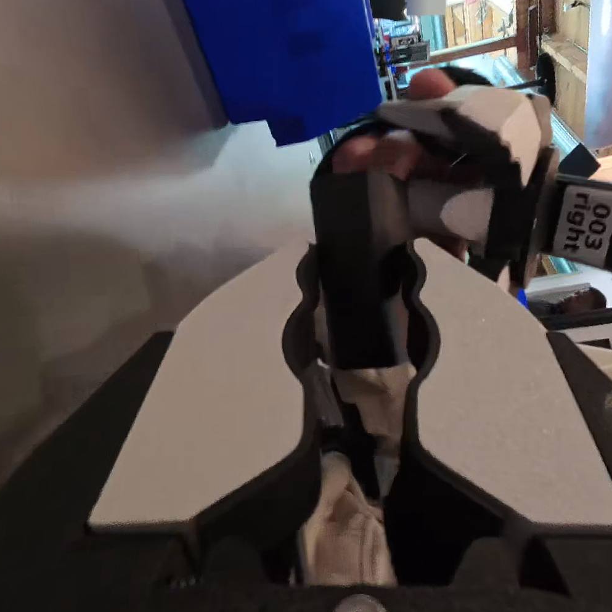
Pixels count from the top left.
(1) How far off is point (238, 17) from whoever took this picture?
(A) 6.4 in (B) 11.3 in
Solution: B
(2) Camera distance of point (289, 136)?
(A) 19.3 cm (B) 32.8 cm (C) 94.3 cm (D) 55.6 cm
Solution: B
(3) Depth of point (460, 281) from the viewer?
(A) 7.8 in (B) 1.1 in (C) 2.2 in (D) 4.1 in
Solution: D
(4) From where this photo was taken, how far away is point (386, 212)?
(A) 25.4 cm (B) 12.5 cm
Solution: B
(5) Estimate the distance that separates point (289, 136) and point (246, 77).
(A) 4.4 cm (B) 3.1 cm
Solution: A
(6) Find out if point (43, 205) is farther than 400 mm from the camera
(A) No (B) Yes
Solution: A
